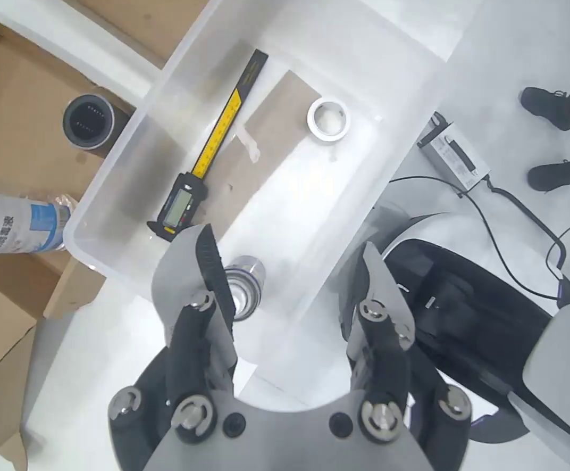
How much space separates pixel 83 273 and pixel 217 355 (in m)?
0.24

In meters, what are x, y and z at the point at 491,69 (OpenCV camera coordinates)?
(0.851, -0.690, 1.000)

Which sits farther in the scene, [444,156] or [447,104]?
[447,104]

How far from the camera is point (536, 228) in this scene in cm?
99.2

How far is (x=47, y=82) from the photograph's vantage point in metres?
0.28

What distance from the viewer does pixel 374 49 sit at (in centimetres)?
22.7

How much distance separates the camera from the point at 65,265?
288 millimetres

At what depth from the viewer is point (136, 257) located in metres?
0.29

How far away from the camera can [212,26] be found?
8.16 inches

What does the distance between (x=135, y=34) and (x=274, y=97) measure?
17.8 cm

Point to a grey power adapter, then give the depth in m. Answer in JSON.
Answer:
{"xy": [454, 153], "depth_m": 0.925}

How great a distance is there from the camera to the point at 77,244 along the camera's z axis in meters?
0.20

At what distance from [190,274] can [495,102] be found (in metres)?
1.39

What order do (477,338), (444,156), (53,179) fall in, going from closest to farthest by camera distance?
(53,179)
(477,338)
(444,156)

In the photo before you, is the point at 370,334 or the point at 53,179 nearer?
the point at 370,334

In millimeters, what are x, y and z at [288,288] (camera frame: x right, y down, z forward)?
(4, 62, 298)

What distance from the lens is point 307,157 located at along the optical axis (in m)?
0.30

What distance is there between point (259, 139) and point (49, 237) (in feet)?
0.77
